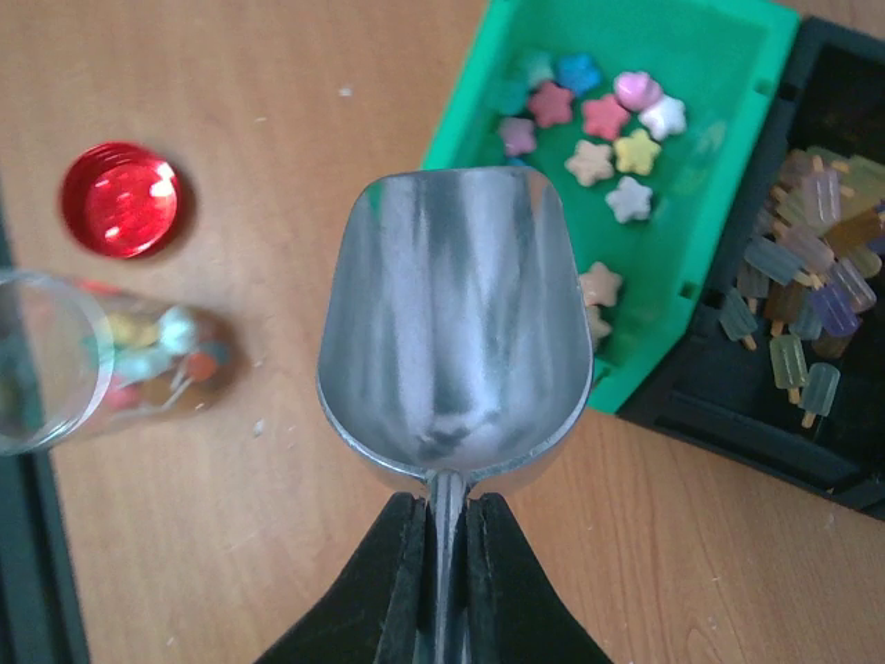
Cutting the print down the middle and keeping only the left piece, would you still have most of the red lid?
yes
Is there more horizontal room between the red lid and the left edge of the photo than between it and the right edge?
no
